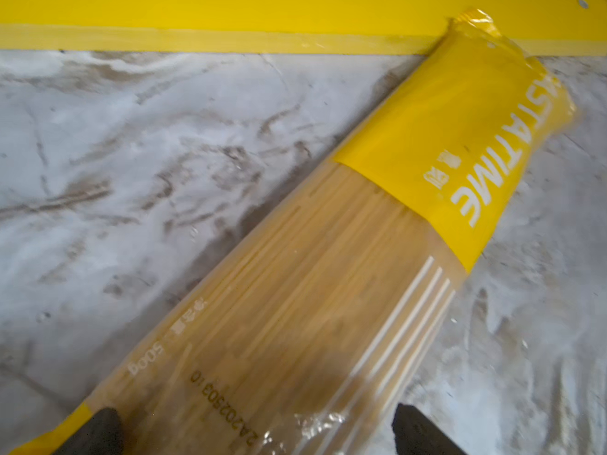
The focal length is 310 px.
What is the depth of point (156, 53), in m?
0.162
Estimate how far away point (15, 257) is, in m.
0.120
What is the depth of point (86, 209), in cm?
13.1
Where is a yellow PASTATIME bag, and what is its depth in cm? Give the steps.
Position in the image: (445, 145)
Edge pixels: (404, 82), (519, 178)
Size in the image = sqrt((519 - 404)^2 + (178 - 82)^2) = 150 px
True size: about 7.3 cm
Depth = focal length * true size / size in the image = 310 * 7.3 / 150 = 15.1 cm
